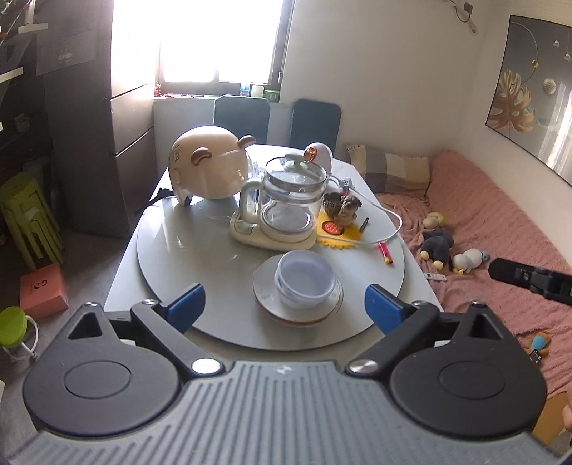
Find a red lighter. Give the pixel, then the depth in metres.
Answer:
[386, 252], 0.754 metres

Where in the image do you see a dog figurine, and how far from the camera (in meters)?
[343,209], 0.785 meters

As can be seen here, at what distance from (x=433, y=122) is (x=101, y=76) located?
2286 millimetres

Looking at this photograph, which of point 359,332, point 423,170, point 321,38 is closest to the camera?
point 359,332

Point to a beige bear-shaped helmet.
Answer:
(207, 168)

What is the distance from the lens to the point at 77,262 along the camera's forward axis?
1.409 m

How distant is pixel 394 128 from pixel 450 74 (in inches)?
27.33

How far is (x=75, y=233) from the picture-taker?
5.180 ft

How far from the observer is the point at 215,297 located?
0.559 meters

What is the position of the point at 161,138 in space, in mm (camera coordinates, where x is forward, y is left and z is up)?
(1734, 879, 631)

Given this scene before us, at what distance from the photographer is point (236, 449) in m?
0.036

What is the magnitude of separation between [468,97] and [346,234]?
6.338ft

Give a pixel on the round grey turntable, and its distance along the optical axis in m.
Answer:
(186, 246), 0.670 m

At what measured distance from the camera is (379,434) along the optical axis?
3.8 cm

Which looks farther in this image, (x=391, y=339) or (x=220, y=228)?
(x=220, y=228)

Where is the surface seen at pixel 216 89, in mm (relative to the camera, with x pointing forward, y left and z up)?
(1701, 482, 966)

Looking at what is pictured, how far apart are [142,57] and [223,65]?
1.925 feet

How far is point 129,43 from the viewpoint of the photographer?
3.442ft

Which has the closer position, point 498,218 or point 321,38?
point 498,218

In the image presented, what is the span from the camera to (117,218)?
1516mm

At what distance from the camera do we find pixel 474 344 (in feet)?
0.198

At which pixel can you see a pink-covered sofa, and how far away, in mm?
[500,221], 1294 mm
